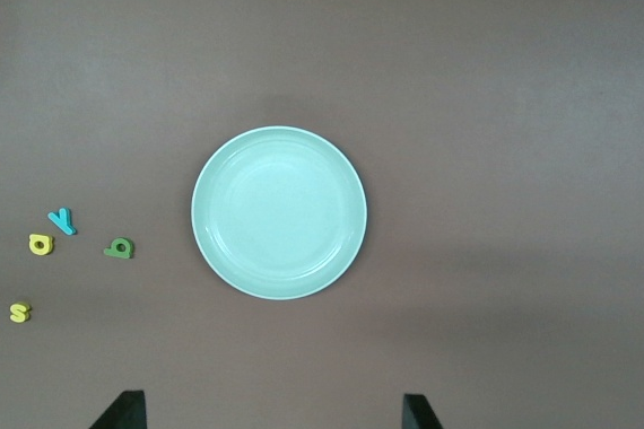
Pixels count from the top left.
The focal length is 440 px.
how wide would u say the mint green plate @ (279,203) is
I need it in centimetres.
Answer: 19.8
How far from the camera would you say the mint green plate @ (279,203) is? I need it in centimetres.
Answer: 51.4
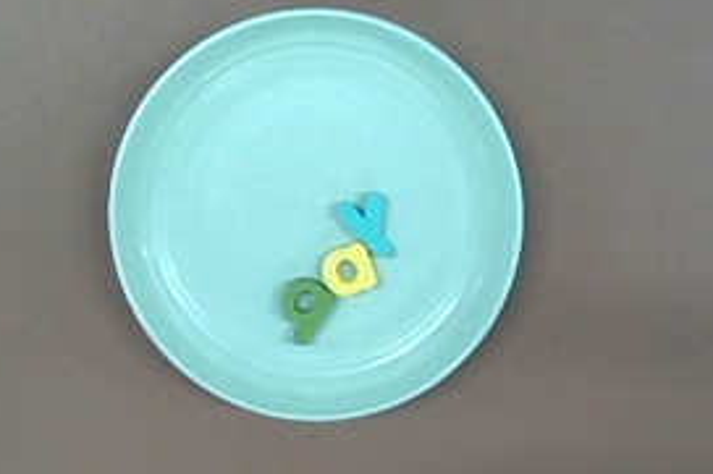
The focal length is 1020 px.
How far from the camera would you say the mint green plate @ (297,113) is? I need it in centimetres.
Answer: 49.3
